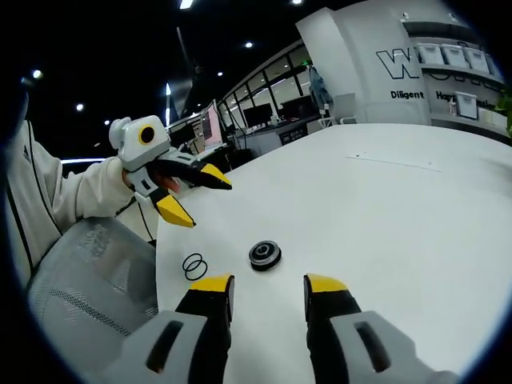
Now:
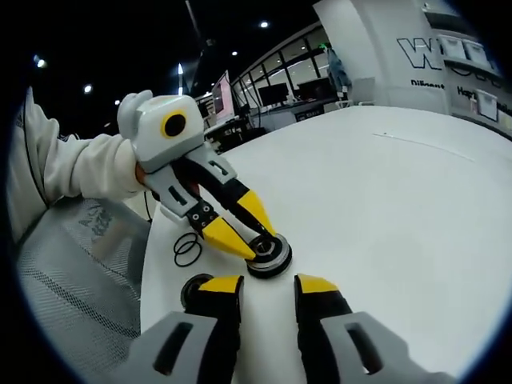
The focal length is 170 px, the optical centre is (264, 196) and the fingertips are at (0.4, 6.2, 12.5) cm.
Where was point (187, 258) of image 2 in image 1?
[196, 273]
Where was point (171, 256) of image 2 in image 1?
[182, 273]
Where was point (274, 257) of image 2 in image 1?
[265, 257]
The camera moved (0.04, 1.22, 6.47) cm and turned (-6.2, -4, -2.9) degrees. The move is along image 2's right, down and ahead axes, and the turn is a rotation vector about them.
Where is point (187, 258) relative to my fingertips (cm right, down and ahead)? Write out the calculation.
Same point in image 1: (196, 273)
Lens distortion: too large to triangulate
Estimated depth ≈ 18.9 cm
Right of the camera ≈ -9.8 cm
Down from the camera ≈ 7.8 cm
From the fingertips = (right, down, depth) − fingertips = (-9.8, 7.8, 18.9) − (0.4, 6.2, 12.5) = (-10.2, 1.6, 6.4) cm
Between the fingers? no
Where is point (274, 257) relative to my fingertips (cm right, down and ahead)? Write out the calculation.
Same point in image 1: (265, 257)
Lens distortion: too large to triangulate
Estimated depth ≈ 13.2 cm
Right of the camera ≈ 0.8 cm
Down from the camera ≈ 5.0 cm
From the fingertips = (right, down, depth) − fingertips = (0.8, 5.0, 13.2) − (0.4, 6.2, 12.5) = (0.4, -1.2, 0.7) cm
Between the fingers? maybe
